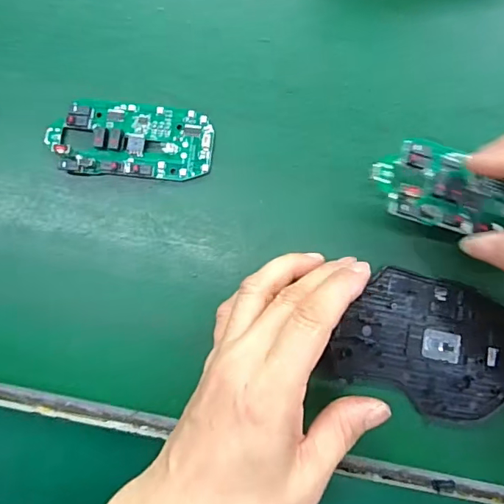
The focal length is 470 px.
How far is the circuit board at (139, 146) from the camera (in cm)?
28.5
